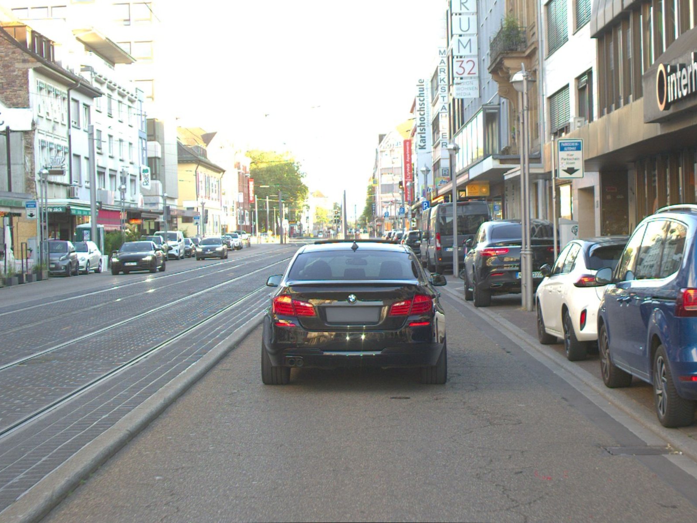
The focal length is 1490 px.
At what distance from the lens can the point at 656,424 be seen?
39.9ft

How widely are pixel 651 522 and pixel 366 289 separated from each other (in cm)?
612

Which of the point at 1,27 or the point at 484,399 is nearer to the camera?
the point at 484,399

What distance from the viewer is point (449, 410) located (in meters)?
13.2

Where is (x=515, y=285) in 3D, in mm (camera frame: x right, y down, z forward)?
(3255, 462, 29040)

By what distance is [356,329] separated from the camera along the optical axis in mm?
13976

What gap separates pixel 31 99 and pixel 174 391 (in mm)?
65179

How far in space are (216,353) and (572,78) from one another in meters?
31.7

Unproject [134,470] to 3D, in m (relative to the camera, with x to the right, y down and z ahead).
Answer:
(-1.43, 1.38, 9.96)

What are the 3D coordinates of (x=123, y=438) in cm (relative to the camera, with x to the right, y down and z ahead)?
(-163, 127, 1081)

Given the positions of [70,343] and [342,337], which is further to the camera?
[70,343]

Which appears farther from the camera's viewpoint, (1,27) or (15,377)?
(1,27)

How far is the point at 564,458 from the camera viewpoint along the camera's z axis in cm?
1052

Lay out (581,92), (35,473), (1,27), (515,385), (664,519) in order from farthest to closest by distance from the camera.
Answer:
(1,27)
(581,92)
(515,385)
(35,473)
(664,519)

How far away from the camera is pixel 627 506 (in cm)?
866

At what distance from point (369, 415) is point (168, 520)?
471 cm

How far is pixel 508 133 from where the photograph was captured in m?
68.6

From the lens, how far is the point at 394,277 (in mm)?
14154

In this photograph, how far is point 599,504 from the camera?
8.80 meters

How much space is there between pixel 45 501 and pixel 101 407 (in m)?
4.53

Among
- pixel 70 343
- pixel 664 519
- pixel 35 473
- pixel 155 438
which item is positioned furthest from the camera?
pixel 70 343

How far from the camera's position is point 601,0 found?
42.7 m

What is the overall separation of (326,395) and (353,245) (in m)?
1.91
